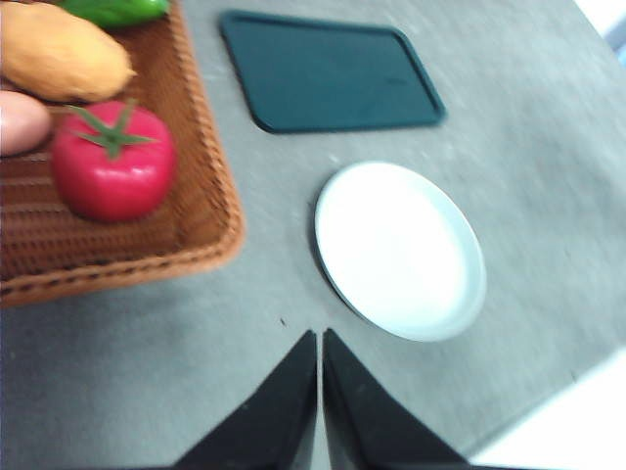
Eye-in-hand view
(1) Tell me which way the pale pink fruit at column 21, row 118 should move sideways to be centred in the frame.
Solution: right
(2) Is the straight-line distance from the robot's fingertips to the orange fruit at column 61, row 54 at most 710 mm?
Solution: yes
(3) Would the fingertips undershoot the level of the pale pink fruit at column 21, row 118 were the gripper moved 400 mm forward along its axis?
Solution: no
